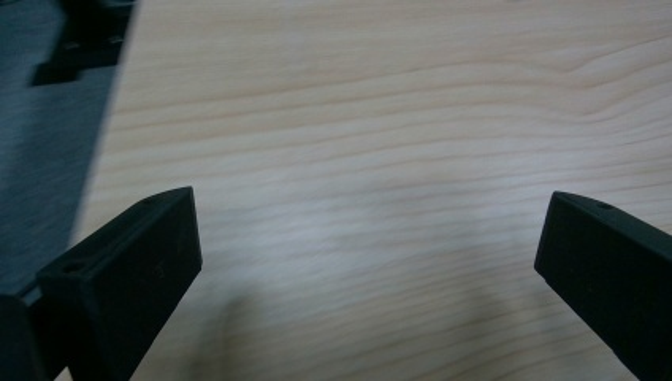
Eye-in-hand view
How far does the camera sit from the point at <230, 245>?
The camera is 11.8 cm from the point at <230, 245>.
Need depth of the point at <531, 169> from the camera.
The camera is 12.8 cm from the point at <531, 169>.
What's the distance to the point at <544, 105> from the camera position?
About 14.2 cm.
Which is at less depth: the point at <325, 227> or the point at <615, 61>?
Looks like the point at <325, 227>.
What distance separates the point at <533, 221> from the camera?
11.7 cm or so.
please estimate depth for the point at <465, 175>
Around 12.7 cm.
I want to know how far the point at <531, 169> is from the point at <544, 105>.
I'd say 3.4 cm.
